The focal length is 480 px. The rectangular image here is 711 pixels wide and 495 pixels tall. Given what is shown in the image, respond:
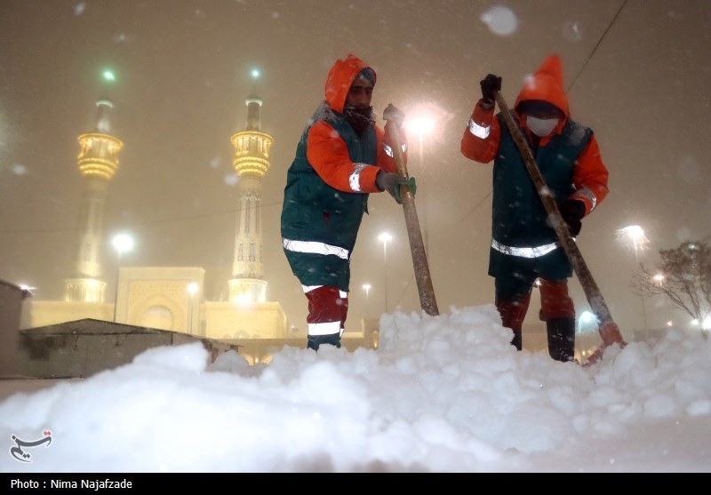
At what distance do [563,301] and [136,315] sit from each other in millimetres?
41566

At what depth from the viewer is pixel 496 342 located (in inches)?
80.7

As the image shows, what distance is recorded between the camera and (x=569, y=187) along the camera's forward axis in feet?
12.3

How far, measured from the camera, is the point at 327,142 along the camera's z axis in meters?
3.26

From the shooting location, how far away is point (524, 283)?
3.64 m

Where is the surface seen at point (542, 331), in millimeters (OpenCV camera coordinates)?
(14931, 6668, 38594)

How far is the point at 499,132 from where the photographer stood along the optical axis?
151 inches

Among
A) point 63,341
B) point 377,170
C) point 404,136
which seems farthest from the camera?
point 63,341

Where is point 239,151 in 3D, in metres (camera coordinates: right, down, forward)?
(-12.07, -9.99, 50.34)

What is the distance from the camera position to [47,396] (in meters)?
1.41

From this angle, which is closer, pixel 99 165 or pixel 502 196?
pixel 502 196

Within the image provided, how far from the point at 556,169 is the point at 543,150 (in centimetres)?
17

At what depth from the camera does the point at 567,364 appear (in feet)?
6.73

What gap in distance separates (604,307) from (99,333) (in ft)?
24.5

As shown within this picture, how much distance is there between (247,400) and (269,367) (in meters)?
0.54

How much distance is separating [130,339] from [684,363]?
784cm

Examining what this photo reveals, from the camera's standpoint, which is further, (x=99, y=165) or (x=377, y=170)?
(x=99, y=165)

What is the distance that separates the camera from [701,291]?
20906mm

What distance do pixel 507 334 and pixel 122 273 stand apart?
44280 mm

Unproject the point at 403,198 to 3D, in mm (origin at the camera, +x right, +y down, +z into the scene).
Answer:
(326, -329, 3252)

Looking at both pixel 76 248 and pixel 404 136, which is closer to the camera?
pixel 404 136

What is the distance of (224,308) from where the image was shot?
40.8m

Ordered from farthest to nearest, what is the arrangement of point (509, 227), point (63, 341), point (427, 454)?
point (63, 341)
point (509, 227)
point (427, 454)
